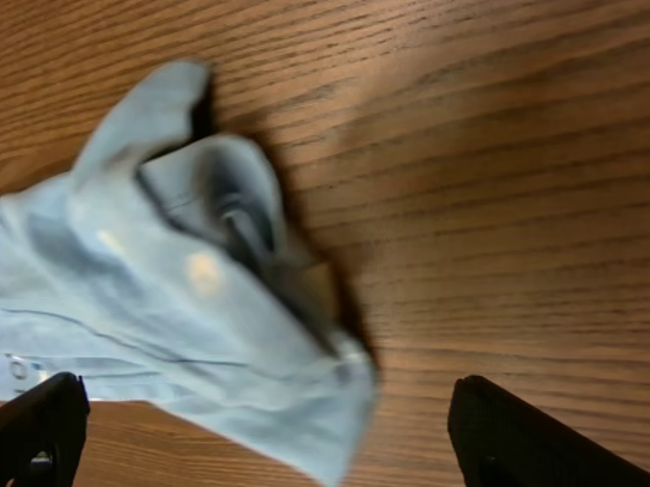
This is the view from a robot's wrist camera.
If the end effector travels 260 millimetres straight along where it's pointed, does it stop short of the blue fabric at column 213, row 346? nope
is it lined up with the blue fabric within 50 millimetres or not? nope
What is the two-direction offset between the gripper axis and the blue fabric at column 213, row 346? left by 27 millimetres, then down by 73 millimetres
